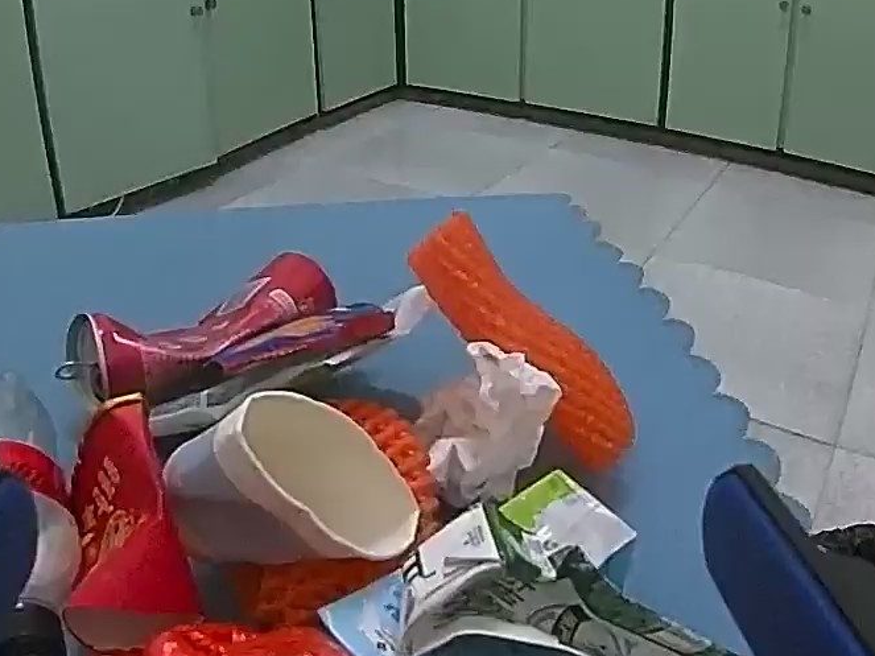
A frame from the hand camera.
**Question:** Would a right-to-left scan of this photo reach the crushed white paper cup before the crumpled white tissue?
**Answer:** no

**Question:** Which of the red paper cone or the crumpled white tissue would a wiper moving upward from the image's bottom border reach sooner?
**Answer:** the red paper cone

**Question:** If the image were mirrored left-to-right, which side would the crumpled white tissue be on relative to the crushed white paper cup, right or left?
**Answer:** left

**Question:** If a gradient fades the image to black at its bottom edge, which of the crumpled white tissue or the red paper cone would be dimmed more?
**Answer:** the red paper cone

